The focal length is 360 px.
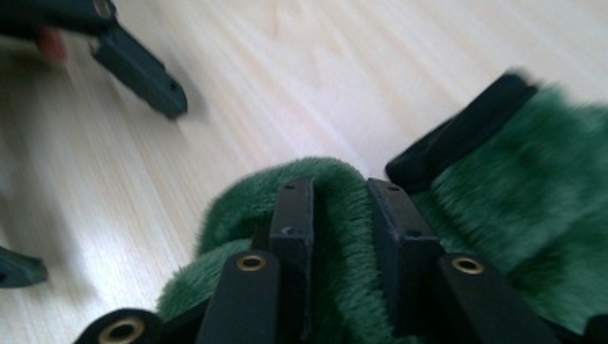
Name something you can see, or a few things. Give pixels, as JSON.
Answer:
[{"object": "cloth", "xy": [577, 222]}]

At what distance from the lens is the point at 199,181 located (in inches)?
6.00

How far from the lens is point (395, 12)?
0.200 m

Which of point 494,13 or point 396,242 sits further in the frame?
point 494,13

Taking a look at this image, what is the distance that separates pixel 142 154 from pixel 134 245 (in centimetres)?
4.2

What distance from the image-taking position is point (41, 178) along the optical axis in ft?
0.503

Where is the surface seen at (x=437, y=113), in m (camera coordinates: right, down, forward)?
(0.063, -0.028, 0.168)

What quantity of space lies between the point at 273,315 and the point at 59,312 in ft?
0.384

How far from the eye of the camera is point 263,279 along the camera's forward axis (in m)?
0.063

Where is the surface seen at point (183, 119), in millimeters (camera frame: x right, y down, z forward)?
(-57, -25, 167)

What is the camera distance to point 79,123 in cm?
16.7

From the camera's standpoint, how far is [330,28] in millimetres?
194

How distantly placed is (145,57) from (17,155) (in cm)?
7.8

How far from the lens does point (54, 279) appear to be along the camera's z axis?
5.26 inches

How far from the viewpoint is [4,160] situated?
0.518 feet

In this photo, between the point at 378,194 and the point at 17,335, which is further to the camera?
the point at 17,335

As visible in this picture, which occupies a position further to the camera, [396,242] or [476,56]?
[476,56]

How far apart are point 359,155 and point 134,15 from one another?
15.1 centimetres
